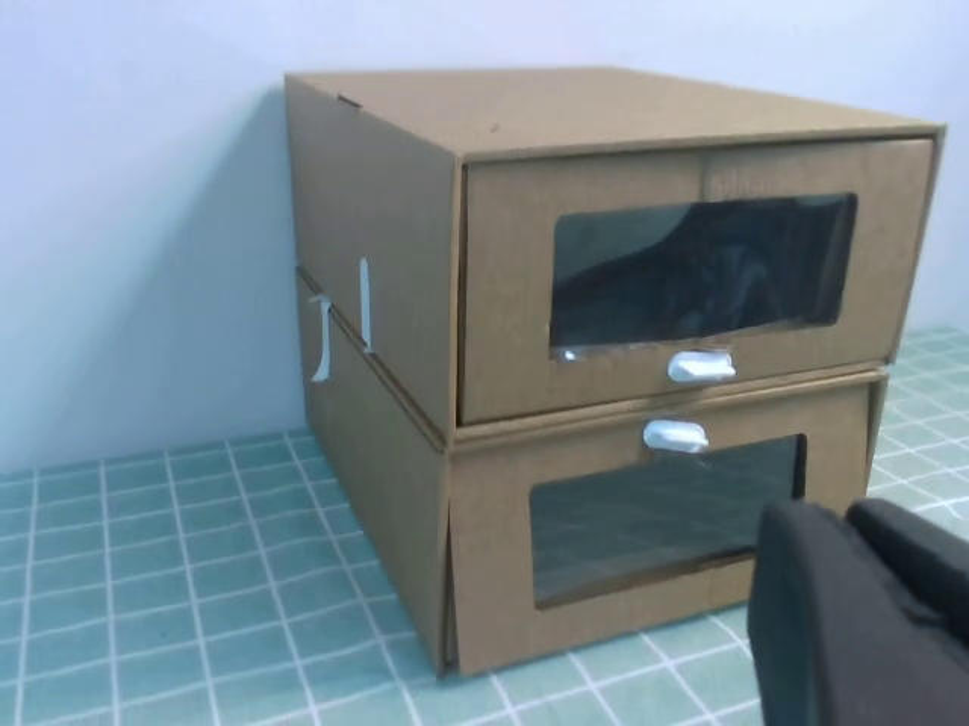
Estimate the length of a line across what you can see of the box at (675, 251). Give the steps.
Physical span ≈ 40.0 cm
Endpoints: (299, 259), (919, 247)
Apparent span = √((919 − 299)² + (259 − 247)²) = 620 px
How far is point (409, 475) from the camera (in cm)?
48.6
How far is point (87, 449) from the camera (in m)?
0.685
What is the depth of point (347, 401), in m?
0.596
